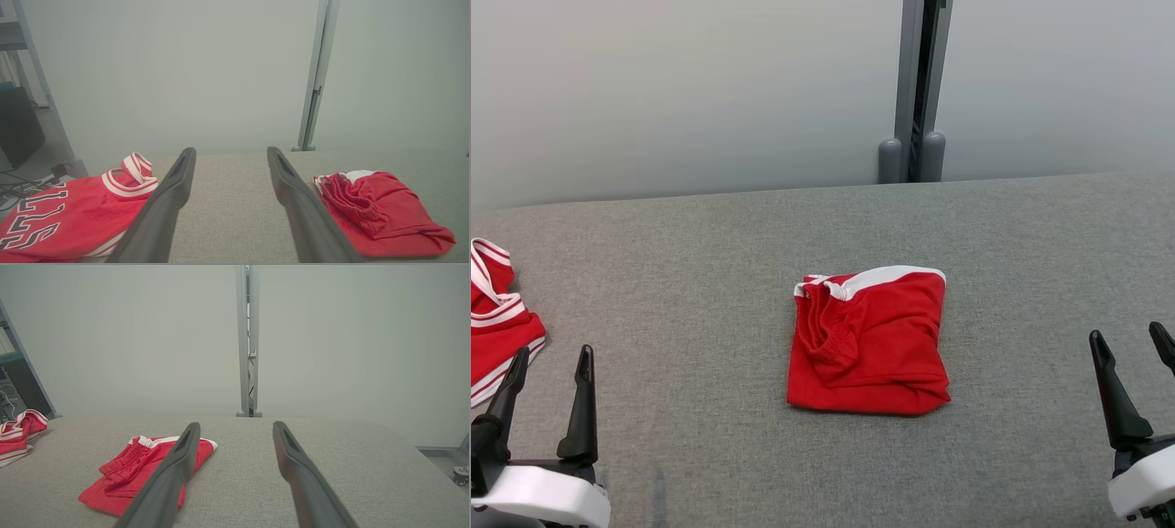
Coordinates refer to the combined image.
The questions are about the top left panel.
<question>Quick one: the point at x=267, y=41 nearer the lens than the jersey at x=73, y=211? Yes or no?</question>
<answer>no</answer>
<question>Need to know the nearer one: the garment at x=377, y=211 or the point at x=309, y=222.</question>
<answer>the point at x=309, y=222</answer>
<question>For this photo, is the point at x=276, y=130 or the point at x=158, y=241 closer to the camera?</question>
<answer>the point at x=158, y=241</answer>
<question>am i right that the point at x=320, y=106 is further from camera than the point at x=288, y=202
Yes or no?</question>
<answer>yes</answer>
